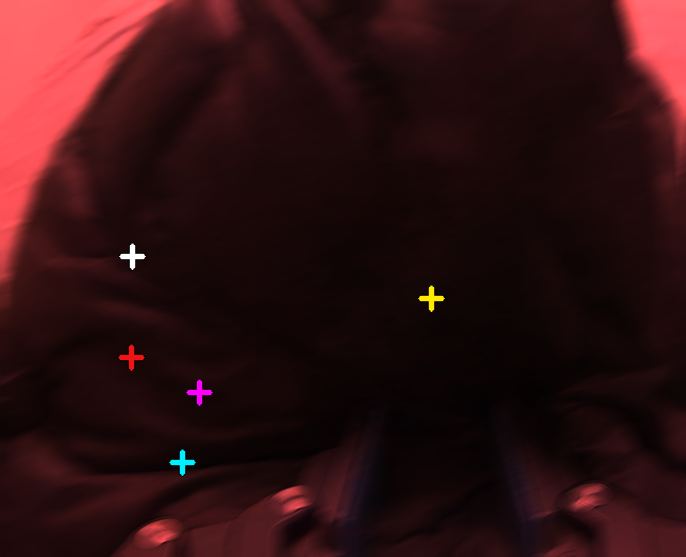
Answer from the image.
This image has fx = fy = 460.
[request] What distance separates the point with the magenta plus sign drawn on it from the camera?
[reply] 12.8 centimeters.
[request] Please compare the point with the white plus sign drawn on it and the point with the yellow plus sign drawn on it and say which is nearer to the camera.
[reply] The point with the yellow plus sign drawn on it.
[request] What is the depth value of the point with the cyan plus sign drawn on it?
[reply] 12.5 centimeters.
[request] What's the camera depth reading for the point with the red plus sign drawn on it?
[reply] 13.1 centimeters.
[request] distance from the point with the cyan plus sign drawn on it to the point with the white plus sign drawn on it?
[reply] 6.5 centimeters.
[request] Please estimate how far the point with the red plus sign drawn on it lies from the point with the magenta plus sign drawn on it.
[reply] 2.6 centimeters.
